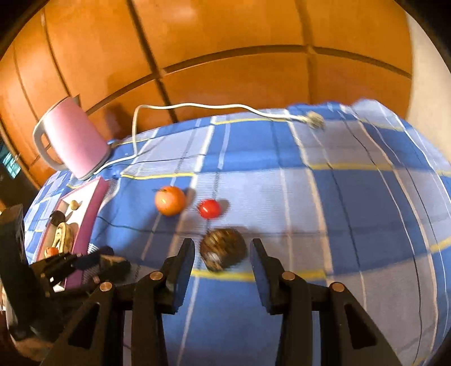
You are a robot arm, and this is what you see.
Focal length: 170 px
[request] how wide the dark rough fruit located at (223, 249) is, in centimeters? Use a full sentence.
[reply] The width across the dark rough fruit located at (223, 249) works out to 4.5 centimeters.
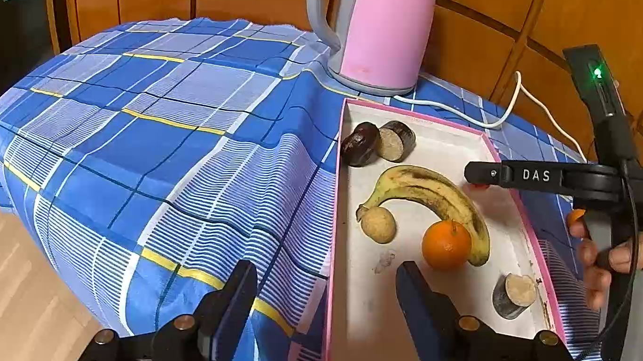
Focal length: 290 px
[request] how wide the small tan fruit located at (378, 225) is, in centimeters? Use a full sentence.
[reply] The width across the small tan fruit located at (378, 225) works out to 2.7 centimeters.
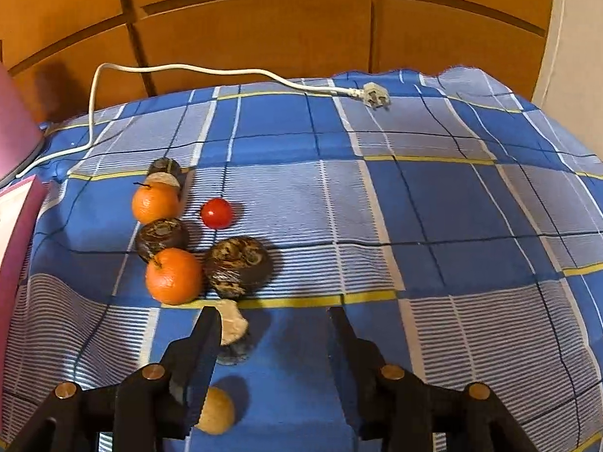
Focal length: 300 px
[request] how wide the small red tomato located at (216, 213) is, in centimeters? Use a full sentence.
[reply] The width across the small red tomato located at (216, 213) works out to 2.6 centimeters.
